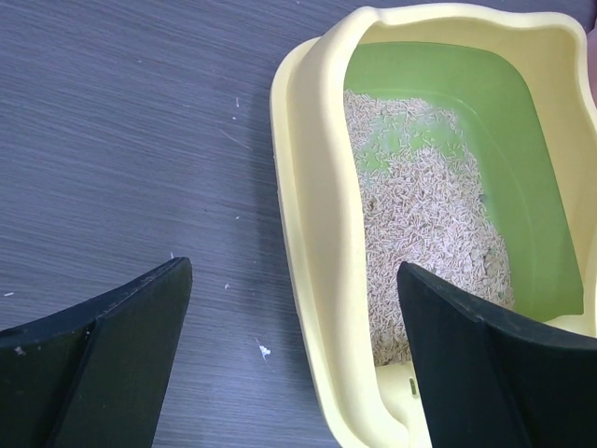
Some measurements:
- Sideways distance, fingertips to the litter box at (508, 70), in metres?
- I'd say 0.204 m to the right.
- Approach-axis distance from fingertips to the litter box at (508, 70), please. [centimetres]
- About 25.5 cm along the axis.
